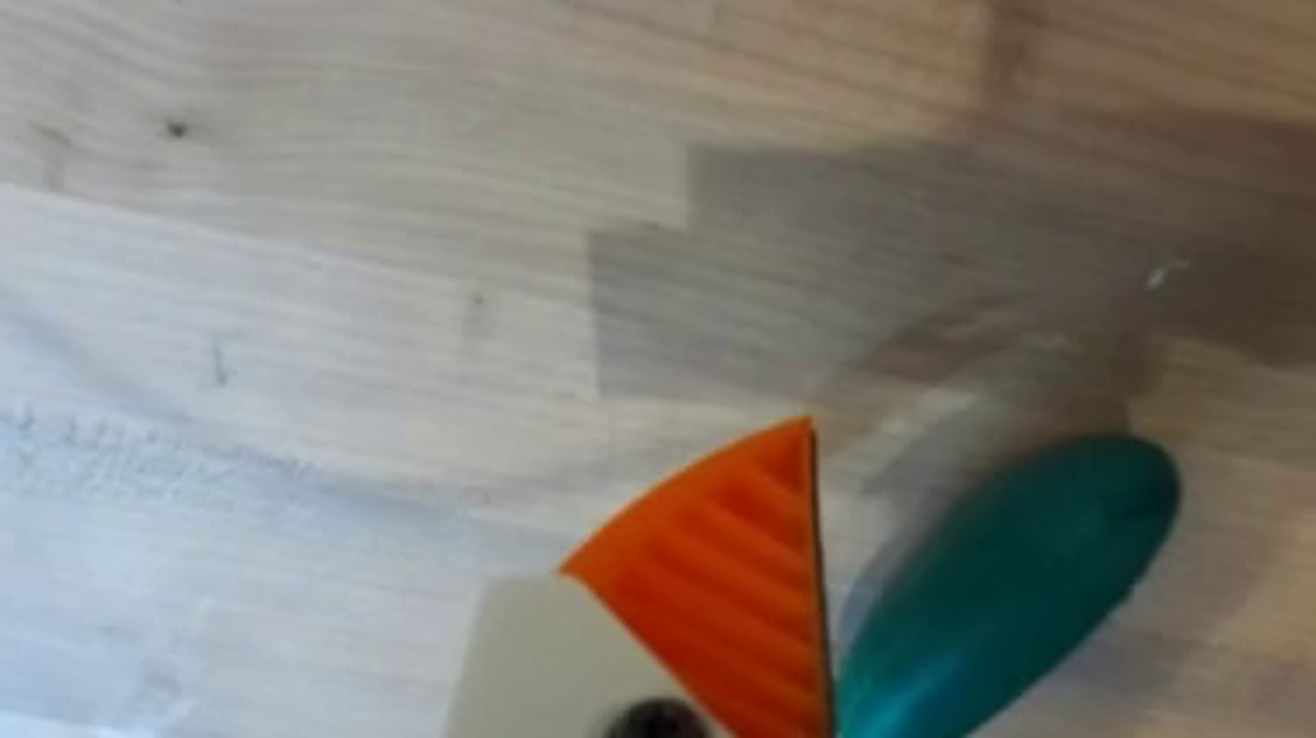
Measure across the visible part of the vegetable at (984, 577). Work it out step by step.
Real size ≈ 3.4 cm
Edges: (931, 524), (1067, 660)
Size in pixels = √((1067 − 931)² + (660 − 524)²) = 192 px
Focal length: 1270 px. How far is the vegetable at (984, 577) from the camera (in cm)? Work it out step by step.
Depth = focal length × real size ÷ size in pixels = 1270 × 3.4 ÷ 192 = 22.5 cm
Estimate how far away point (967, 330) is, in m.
0.216
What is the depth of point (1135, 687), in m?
0.261
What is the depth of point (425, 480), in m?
0.237
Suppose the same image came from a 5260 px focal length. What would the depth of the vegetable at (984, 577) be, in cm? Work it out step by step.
Depth = focal length × real size ÷ size in pixels = 5260 × 3.4 ÷ 192 = 93.1 cm
